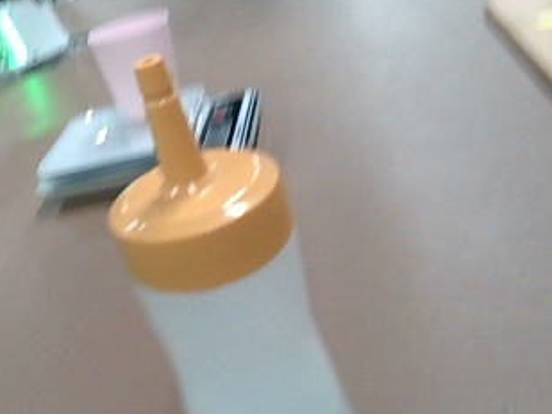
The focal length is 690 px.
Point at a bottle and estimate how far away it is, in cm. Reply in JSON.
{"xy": [202, 227], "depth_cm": 18.5}
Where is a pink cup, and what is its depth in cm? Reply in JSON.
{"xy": [120, 43], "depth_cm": 62.1}
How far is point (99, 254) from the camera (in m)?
0.533
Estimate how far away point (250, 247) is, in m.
0.188
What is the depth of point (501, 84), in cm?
57.8
